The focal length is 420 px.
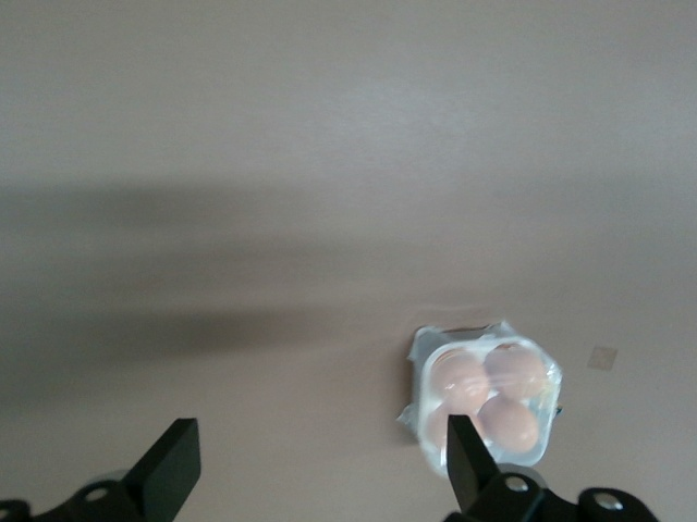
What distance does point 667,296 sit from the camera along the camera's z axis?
0.40 meters

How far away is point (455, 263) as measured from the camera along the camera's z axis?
1.136ft

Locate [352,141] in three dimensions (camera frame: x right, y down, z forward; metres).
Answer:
(0.000, -0.089, 0.304)

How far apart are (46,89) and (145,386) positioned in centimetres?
21.0

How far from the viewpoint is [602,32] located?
32.6 centimetres

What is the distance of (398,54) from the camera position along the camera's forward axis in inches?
11.70

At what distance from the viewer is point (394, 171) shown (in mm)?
316

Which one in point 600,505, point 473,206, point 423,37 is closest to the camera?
point 600,505

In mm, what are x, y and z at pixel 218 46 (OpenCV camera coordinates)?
(-87, -142, 271)

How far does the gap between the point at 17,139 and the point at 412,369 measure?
1.063 feet

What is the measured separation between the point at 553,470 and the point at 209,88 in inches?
18.36

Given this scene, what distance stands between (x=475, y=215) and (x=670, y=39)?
0.21 metres

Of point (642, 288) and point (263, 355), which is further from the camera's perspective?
point (642, 288)

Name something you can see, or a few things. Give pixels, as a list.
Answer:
- box [487, 399]

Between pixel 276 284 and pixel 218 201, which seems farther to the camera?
pixel 276 284

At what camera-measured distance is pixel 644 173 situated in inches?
14.39

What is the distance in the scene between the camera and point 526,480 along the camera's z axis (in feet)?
0.34

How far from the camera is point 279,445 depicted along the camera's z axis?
1.150ft
